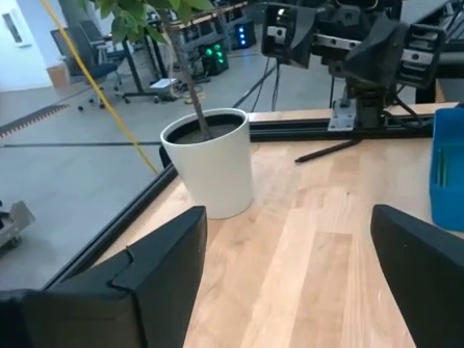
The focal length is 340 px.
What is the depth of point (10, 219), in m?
2.080
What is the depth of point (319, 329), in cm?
33.1
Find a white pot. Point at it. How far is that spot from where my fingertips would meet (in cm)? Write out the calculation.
Where the fingertips would meet: pixel (292, 223), depth: about 11.0 cm
White pot: pixel (212, 161), depth: about 45.6 cm
Ahead = object depth - fingertip depth = 45.6 - 11.0 = 34.6 cm
Right of the fingertips: about -7.6 cm
Down from the fingertips: about -2.3 cm
Distance = sqrt(ahead^2 + right^2 + down^2) = sqrt(34.6^2 + (-7.6)^2 + (-2.3)^2) = 35.5 cm
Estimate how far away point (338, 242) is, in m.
0.433
